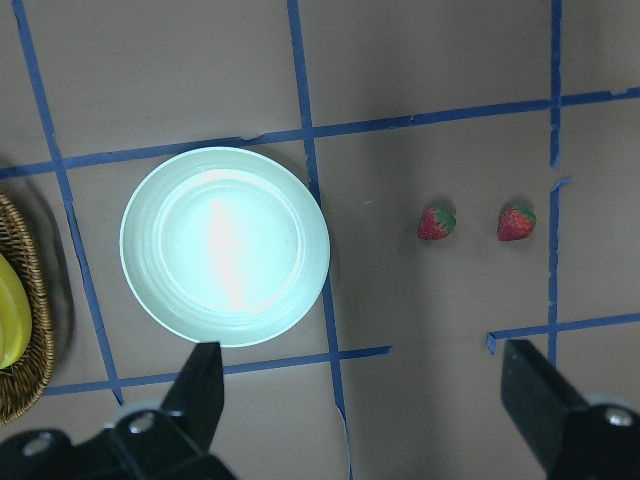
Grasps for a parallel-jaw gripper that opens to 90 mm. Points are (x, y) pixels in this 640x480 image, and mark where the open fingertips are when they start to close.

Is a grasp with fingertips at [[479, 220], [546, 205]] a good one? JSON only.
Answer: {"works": true}

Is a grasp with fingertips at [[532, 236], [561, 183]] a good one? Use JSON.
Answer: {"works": false, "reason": "slips"}

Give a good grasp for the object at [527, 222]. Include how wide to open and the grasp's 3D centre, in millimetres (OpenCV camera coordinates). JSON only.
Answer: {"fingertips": [[496, 249], [528, 198]], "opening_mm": 59, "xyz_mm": [184, -14, 468]}

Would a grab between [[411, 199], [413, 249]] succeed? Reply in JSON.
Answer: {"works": false, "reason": "slips"}

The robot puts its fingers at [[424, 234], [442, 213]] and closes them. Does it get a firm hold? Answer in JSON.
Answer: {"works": false, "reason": "too_narrow"}

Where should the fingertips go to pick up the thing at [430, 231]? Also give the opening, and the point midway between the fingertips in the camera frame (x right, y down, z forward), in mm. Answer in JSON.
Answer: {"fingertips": [[413, 246], [453, 201]], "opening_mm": 59, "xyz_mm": [104, -14, 464]}

